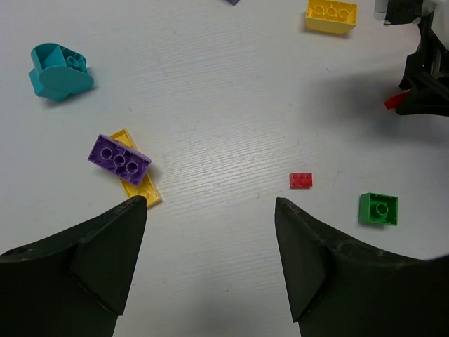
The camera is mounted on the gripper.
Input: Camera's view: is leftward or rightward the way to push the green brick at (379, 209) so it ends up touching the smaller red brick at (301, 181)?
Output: leftward
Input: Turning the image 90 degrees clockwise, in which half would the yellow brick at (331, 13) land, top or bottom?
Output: bottom
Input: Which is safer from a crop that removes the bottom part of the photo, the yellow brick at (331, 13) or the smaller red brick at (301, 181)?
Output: the yellow brick
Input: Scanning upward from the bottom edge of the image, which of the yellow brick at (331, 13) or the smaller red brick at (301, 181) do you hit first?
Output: the smaller red brick
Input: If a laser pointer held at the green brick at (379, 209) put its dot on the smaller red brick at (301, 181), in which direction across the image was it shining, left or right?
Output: left
